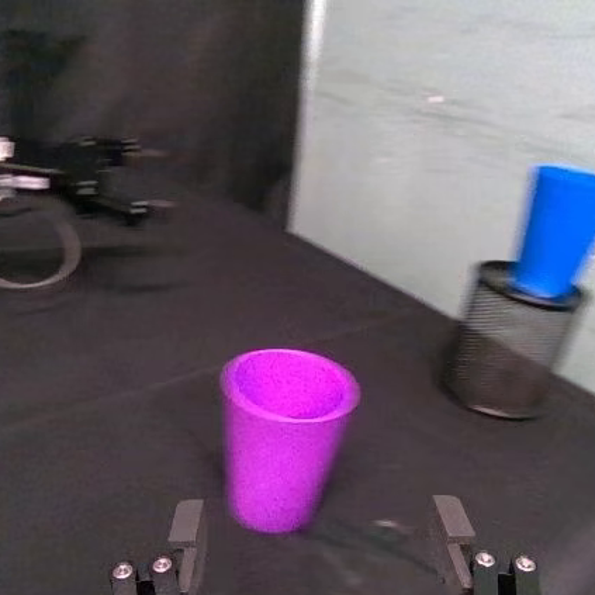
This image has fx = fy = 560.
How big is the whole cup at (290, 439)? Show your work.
True size ≈ 9.7 cm
Edge pixels: (290, 349), (290, 530)
Apparent size = 530 − 349 = 181 px
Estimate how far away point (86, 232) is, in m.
0.648
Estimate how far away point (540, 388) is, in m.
0.414
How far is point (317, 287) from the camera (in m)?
0.598
